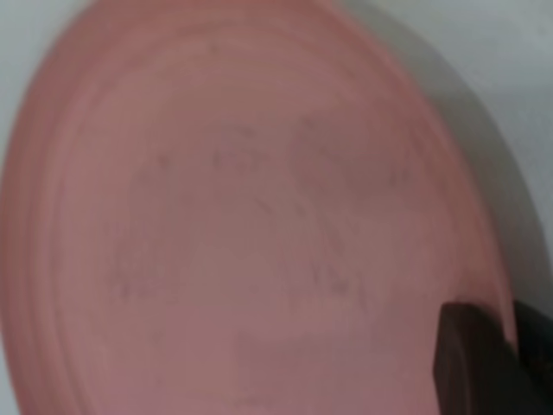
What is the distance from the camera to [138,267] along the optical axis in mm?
183

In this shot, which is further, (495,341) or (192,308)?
(192,308)

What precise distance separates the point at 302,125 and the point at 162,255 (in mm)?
68

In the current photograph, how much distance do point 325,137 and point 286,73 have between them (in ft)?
0.071

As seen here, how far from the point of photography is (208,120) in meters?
0.161

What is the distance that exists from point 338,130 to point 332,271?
38 millimetres

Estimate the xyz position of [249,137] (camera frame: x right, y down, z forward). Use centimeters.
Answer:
(-0.7, -2.2, 15.3)

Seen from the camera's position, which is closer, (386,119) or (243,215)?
(386,119)

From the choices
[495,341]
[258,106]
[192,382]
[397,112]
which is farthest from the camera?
[192,382]

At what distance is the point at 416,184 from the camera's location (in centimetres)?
12.8

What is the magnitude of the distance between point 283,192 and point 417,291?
4.5cm

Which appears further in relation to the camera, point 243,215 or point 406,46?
point 243,215

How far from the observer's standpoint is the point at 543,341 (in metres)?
0.108

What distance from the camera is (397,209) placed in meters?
0.131

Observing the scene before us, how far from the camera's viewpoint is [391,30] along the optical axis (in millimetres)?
135

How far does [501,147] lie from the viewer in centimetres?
12.1

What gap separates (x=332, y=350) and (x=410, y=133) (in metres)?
0.062

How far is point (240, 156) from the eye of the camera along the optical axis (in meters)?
0.156

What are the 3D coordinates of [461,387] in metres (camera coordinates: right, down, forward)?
(0.033, 0.030, 0.091)

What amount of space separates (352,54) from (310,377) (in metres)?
0.089

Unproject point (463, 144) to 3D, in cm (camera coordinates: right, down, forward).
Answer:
(4.6, -1.6, 12.6)

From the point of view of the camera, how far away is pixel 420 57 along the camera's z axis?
131 mm

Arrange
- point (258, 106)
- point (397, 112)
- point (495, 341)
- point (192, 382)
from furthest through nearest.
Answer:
point (192, 382) > point (258, 106) > point (397, 112) > point (495, 341)
